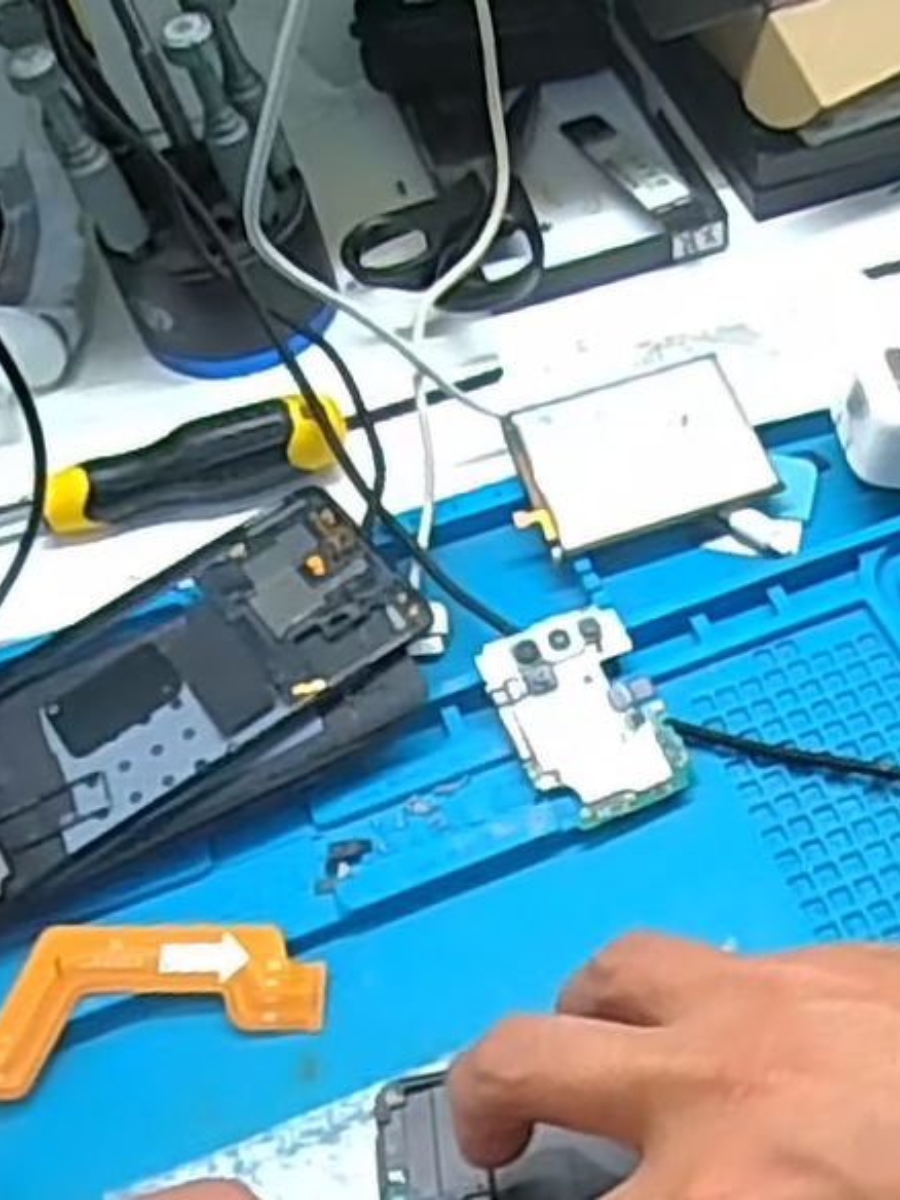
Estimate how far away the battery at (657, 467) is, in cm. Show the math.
Edge pixels: (515, 517), (763, 443)
True size ≈ 8.8 cm
Size in the image = √((763 - 515)² + (517 - 443)²) = 259 px
Focal length ≈ 1380 px
Distance = focal length × true size / size in the image = 1380 × 8.8 / 259 = 46.9 cm
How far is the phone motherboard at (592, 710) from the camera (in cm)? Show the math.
Edge pixels: (535, 622), (630, 815)
True size ≈ 6.4 cm
Size in the image = √((630 - 535)² + (815 - 622)²) = 215 px
Distance = focal length × true size / size in the image = 1380 × 6.4 / 215 = 41.1 cm
